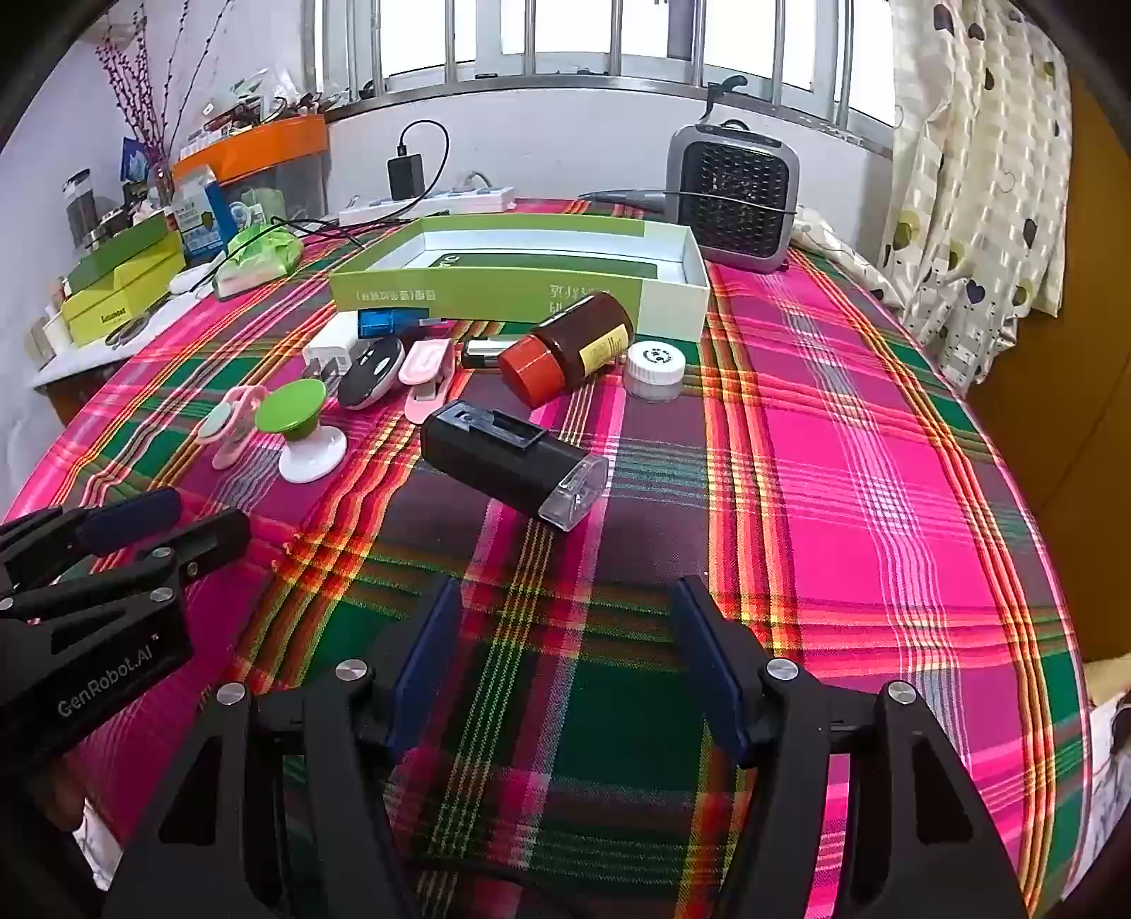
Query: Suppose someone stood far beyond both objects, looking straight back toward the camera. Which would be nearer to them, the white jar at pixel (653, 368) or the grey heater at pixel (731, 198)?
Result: The grey heater
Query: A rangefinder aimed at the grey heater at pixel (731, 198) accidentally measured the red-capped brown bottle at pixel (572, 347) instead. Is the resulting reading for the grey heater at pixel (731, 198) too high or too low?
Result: Too low
